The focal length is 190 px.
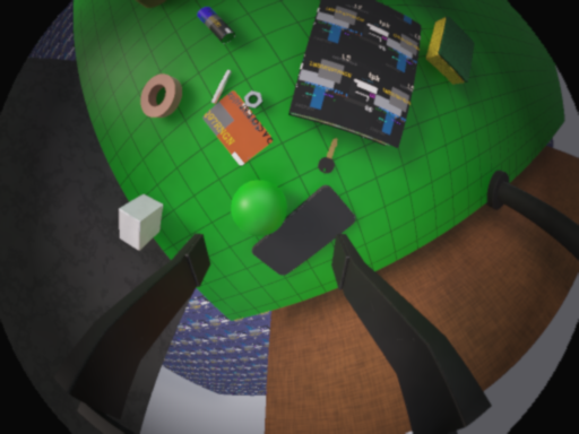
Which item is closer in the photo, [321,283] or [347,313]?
[321,283]

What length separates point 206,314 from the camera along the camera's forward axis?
161.6 centimetres

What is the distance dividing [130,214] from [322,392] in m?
0.493

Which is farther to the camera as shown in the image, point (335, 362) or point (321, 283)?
point (335, 362)

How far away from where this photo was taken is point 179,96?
18.6 centimetres

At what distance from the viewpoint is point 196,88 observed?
0.188 m

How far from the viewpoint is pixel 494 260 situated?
0.285m

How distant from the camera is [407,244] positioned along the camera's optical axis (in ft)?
0.960

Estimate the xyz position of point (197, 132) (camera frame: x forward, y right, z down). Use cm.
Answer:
(21.4, -12.1, -11.1)

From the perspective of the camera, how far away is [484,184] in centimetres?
24.2

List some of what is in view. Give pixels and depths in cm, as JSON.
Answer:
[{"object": "phone", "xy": [304, 231], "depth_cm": 26.8}, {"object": "card", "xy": [238, 128], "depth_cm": 21.4}, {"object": "book", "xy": [359, 69], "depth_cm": 15.5}, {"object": "nut", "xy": [249, 96], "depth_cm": 19.1}, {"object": "ball", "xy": [259, 208], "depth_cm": 19.2}, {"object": "key", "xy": [328, 161], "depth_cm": 23.2}]

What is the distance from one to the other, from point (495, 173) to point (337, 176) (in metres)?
0.377

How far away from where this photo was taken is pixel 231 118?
8.21 inches

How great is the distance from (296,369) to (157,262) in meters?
0.512

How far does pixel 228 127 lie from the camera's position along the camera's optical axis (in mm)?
213

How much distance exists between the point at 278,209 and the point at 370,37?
23.3 cm

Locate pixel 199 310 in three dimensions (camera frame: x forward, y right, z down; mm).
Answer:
(1588, -890, 923)
